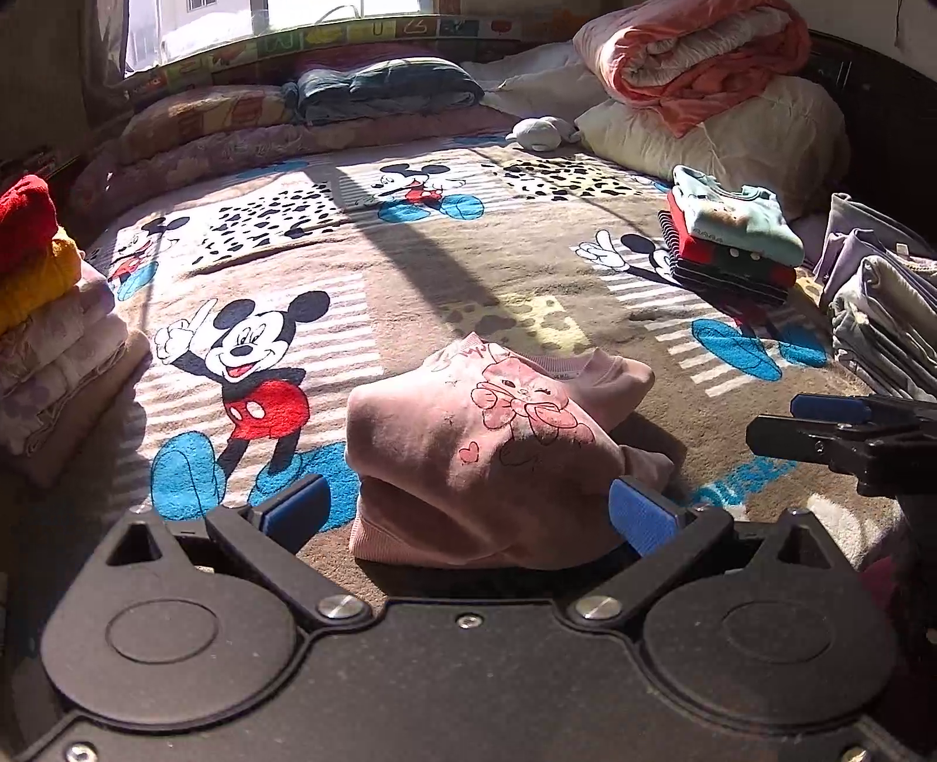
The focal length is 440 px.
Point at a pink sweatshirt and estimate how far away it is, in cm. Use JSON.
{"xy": [492, 445], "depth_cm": 23.7}
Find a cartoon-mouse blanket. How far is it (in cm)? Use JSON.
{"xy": [444, 281], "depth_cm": 54.0}
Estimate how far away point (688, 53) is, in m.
0.69
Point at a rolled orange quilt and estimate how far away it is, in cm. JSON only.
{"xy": [691, 46], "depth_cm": 68.3}
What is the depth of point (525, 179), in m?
0.84
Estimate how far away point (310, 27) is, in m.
1.11
